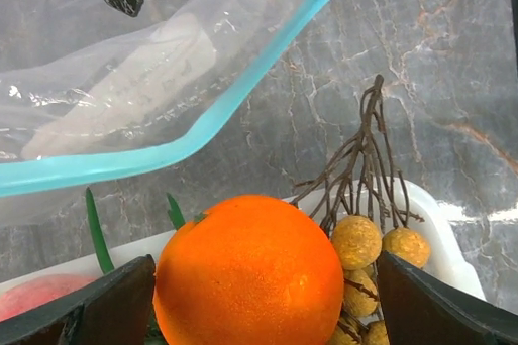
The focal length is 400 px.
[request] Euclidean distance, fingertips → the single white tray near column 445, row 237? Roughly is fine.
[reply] ~12 centimetres
